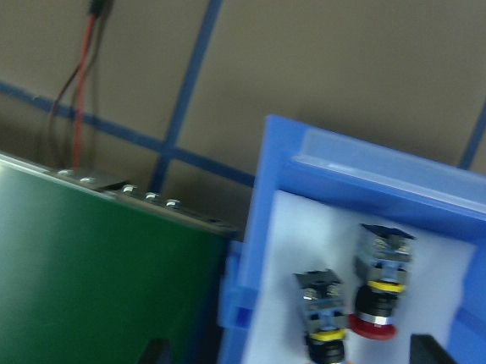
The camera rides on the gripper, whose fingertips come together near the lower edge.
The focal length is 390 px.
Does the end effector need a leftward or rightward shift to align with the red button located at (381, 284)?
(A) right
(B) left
A
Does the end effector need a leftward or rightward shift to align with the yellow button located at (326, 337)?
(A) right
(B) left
A
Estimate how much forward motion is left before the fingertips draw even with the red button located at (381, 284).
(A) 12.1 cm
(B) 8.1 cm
A
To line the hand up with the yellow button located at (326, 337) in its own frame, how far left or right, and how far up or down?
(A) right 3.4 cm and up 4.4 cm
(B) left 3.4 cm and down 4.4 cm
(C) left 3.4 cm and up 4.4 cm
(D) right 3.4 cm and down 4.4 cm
D
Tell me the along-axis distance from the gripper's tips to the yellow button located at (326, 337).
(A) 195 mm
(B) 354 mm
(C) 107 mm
C
